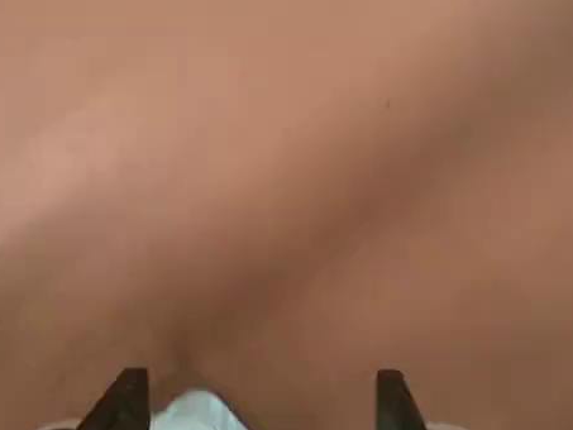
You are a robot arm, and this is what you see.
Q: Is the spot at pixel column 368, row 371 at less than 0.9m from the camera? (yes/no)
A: Yes.
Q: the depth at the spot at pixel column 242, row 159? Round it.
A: 0.47m.
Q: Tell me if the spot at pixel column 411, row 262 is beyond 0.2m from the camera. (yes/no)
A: Yes.
